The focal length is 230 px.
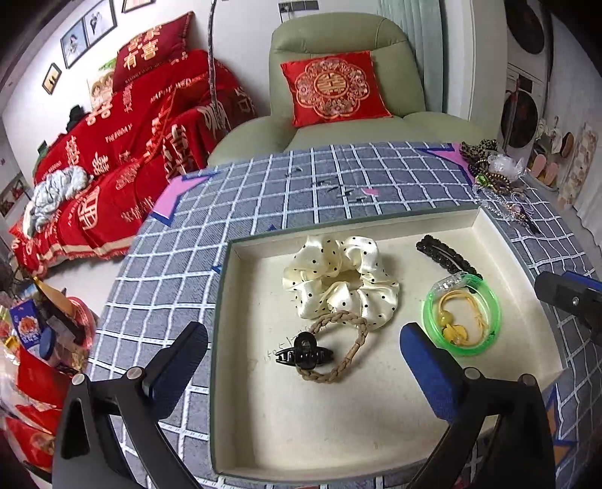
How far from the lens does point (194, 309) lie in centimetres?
22.0

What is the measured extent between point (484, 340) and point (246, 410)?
20.2 cm

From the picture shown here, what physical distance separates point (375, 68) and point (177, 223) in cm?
107.8

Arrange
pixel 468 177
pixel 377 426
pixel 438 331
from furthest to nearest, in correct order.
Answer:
1. pixel 468 177
2. pixel 438 331
3. pixel 377 426

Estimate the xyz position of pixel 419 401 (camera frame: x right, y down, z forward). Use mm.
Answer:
(87, 108, 134)

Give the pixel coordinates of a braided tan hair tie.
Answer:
[339,350]

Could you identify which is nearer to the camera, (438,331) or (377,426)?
(377,426)

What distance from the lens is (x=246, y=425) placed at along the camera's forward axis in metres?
0.14

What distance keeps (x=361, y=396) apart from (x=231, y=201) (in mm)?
307

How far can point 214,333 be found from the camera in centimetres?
16.4

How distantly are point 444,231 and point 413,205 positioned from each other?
58 mm

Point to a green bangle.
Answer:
[463,314]

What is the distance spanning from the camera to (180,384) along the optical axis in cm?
7.3

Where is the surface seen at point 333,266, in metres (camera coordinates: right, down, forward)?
(0.024, 0.007, 0.183)

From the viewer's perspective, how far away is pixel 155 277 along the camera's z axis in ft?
0.84

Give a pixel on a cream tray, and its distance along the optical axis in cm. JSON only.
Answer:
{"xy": [263, 433], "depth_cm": 13.6}

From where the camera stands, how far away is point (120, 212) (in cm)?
88.1

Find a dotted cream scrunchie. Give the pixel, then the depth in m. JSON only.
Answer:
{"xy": [341, 280], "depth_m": 0.190}

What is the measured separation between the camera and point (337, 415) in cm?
13.9

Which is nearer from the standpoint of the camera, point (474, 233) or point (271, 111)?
point (474, 233)

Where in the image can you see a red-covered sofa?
(113, 151)

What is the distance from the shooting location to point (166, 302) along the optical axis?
0.23 meters

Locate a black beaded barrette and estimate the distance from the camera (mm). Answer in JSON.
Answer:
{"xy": [448, 258], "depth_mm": 203}
